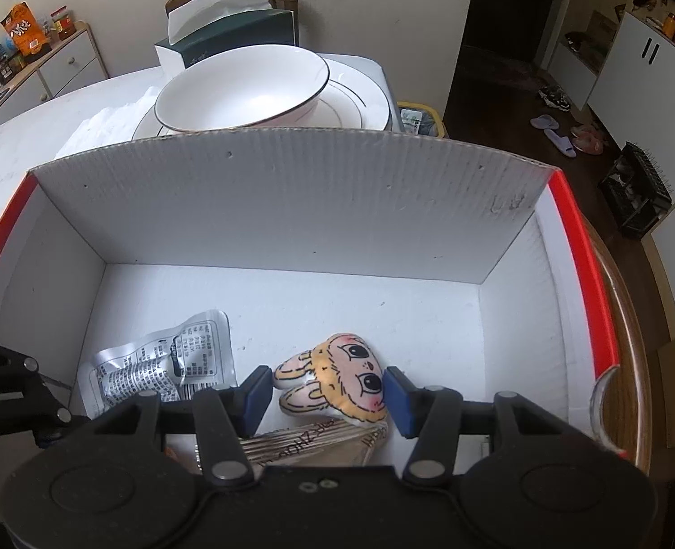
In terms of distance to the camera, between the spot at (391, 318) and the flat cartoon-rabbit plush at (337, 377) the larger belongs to the spot at (391, 318).
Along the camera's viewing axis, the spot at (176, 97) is 18.9 cm out.
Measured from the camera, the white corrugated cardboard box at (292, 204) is 15.8 cm away.
